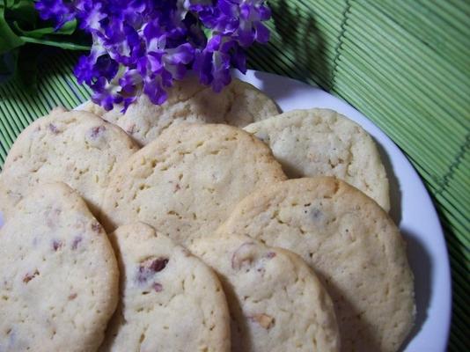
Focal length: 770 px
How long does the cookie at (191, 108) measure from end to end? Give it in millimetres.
72
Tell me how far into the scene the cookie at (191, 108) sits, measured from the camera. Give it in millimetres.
298
